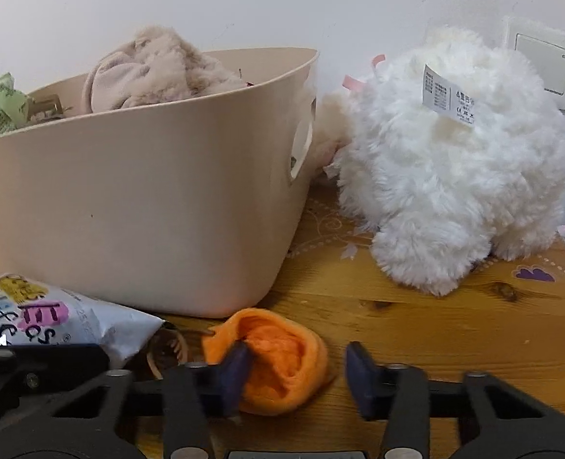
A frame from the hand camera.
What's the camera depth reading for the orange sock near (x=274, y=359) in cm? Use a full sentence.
The orange sock near (x=274, y=359) lies at roughly 13.7 cm from the camera.

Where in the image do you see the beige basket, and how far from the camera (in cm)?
(x=131, y=218), 13.5 cm

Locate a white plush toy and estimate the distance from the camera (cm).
(x=447, y=179), 15.6 cm

